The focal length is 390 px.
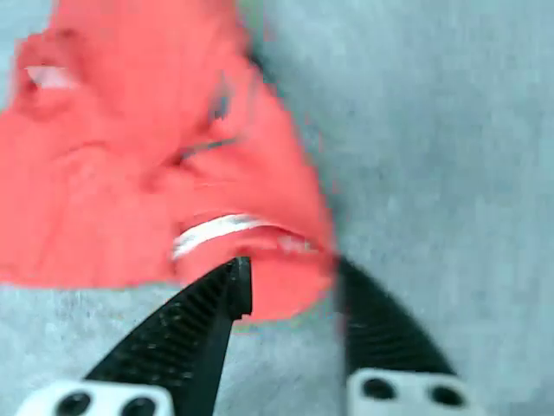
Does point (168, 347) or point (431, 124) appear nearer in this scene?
point (168, 347)

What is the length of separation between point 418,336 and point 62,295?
0.274m

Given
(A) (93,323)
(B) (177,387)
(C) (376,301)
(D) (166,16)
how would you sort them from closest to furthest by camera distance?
(B) (177,387)
(C) (376,301)
(D) (166,16)
(A) (93,323)

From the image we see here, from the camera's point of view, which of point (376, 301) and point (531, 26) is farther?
point (531, 26)

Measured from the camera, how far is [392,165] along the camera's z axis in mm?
297

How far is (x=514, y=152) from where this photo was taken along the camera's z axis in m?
0.301

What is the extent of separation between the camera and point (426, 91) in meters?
0.298

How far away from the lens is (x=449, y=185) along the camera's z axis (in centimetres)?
29.9

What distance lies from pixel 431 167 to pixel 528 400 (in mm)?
196

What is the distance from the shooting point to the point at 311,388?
29.5 cm

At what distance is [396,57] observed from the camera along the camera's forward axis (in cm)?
29.7

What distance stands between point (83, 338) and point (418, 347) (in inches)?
10.74

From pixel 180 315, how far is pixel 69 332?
23.5 centimetres

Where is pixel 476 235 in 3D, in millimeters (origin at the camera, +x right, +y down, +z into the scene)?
(159, 24, 300)

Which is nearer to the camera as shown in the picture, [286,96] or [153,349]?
[153,349]

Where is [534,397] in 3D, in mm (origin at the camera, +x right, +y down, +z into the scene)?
(207, 150, 302)

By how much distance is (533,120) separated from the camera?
30.2 cm

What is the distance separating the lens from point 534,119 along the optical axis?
30.2 cm

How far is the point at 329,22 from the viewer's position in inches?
11.59

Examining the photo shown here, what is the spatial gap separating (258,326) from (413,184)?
158 mm

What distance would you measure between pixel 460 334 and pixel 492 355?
0.101 feet

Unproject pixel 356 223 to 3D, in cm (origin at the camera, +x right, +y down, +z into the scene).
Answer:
(6.7, 1.5, 29.6)

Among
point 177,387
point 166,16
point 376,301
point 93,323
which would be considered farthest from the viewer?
point 93,323
